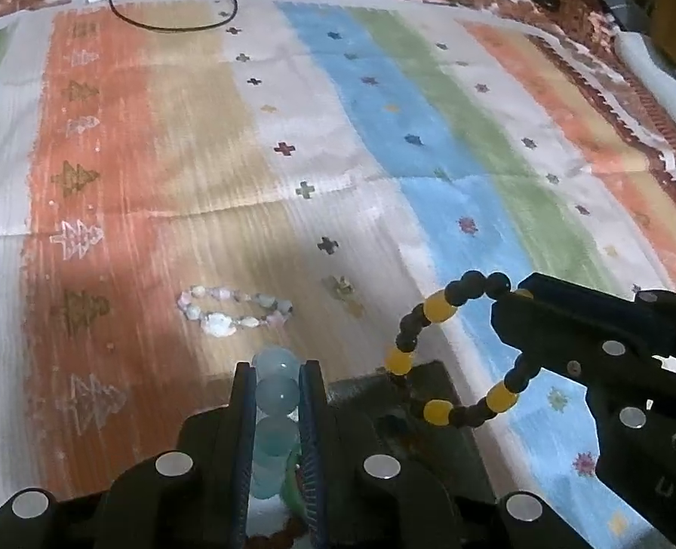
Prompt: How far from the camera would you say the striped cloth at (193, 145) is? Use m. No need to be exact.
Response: It's 0.39 m away.

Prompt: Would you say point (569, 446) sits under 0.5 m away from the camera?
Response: yes

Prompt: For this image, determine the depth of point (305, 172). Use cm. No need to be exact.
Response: It's roughly 40 cm from the lens.

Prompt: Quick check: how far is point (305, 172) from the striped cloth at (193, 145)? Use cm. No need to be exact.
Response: Estimated: 10 cm.

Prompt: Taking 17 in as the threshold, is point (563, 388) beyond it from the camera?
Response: no

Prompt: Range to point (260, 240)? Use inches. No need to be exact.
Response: Point (260, 240) sits about 14 in away.

